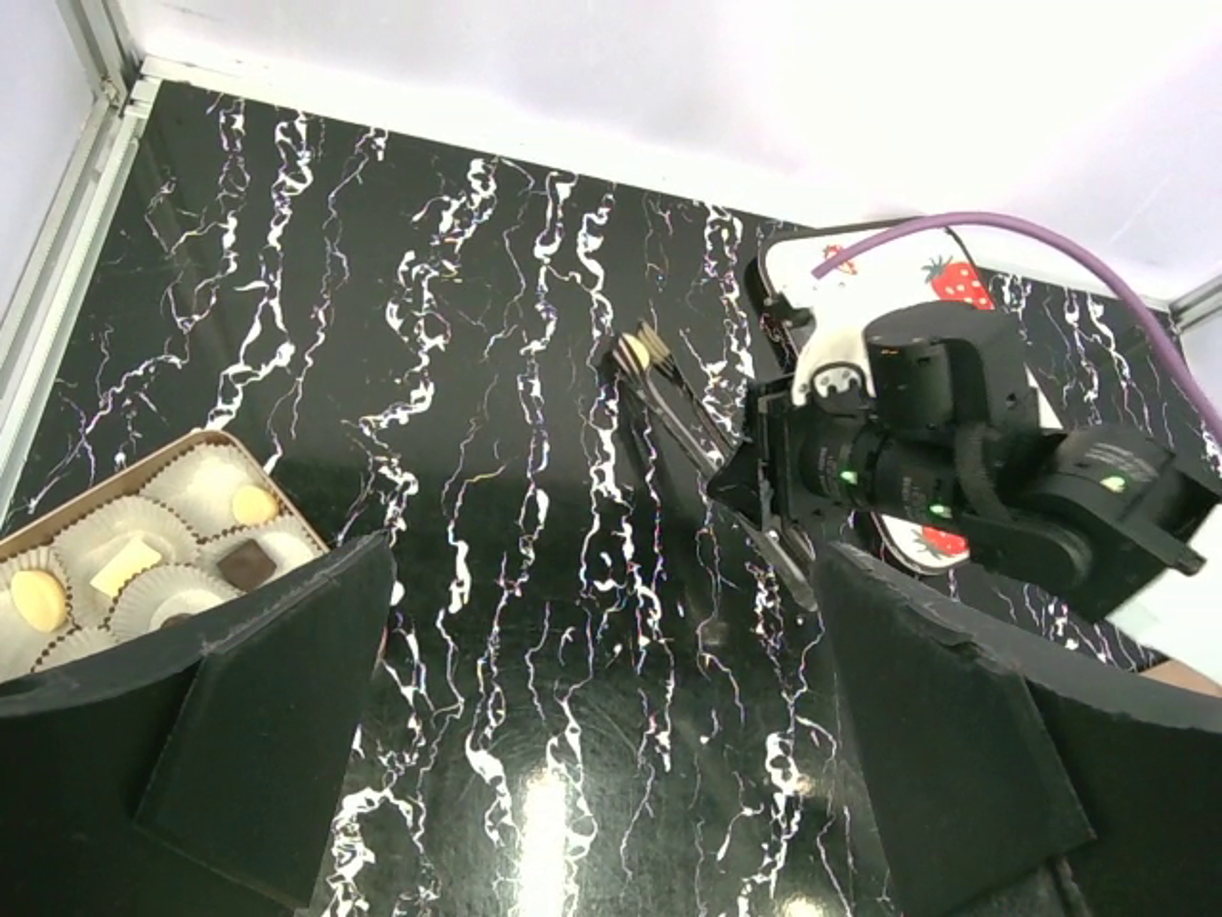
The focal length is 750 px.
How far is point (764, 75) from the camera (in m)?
0.645
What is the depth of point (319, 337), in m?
0.575
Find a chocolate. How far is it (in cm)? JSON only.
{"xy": [249, 568], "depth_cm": 47.7}
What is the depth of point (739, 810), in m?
0.530
